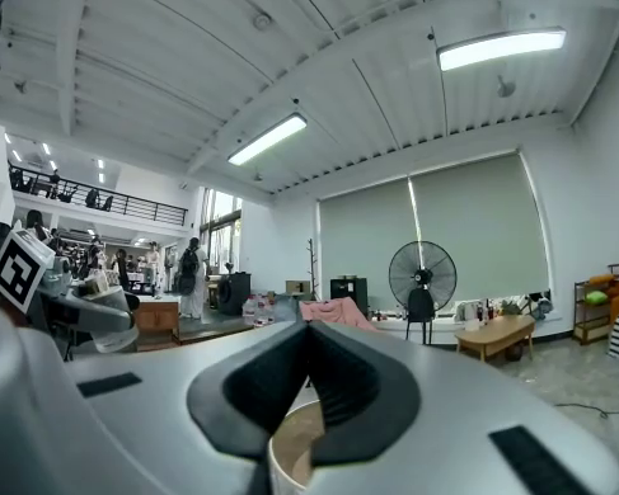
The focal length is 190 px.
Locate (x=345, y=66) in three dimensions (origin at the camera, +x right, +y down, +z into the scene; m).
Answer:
(0.334, -1.645, 1.299)

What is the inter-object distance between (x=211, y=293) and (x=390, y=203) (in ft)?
14.436

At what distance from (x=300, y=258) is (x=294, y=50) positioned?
3.212 m

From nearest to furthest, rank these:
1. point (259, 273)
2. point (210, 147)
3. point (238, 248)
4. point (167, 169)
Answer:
point (210, 147) < point (167, 169) < point (259, 273) < point (238, 248)

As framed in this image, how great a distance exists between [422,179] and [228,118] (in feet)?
9.640

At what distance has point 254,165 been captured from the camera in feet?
10.005

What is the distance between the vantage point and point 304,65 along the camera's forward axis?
4.059ft

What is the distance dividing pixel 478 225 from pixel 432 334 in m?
1.616

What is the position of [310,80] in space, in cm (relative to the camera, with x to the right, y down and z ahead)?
(1.3, -149.9, 135.8)

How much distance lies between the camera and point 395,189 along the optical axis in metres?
2.923

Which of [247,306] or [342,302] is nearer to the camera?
[342,302]

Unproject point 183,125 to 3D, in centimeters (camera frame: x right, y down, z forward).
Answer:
(-162.5, -153.1, 189.5)

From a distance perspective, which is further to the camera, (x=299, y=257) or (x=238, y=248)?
(x=238, y=248)

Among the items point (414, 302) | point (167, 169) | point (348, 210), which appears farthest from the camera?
point (348, 210)

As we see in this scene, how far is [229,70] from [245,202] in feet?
12.612

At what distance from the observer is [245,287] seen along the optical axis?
398.6 centimetres

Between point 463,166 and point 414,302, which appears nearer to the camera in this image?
point 414,302

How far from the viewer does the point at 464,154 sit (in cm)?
210.5

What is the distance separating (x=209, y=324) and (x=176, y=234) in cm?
549.8

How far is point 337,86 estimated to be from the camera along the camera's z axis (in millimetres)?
1543

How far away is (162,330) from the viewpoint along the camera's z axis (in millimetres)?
2333

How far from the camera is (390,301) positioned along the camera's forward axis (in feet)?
9.323

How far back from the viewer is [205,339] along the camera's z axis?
8.525 feet
